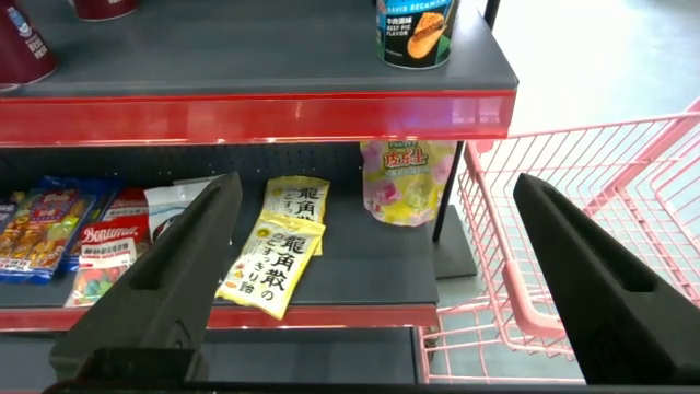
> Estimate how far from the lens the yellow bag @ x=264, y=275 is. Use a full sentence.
The yellow bag @ x=264, y=275 is at a depth of 61.9 centimetres.
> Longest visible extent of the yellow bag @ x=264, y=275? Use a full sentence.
The longest visible dimension of the yellow bag @ x=264, y=275 is 17.6 centimetres.
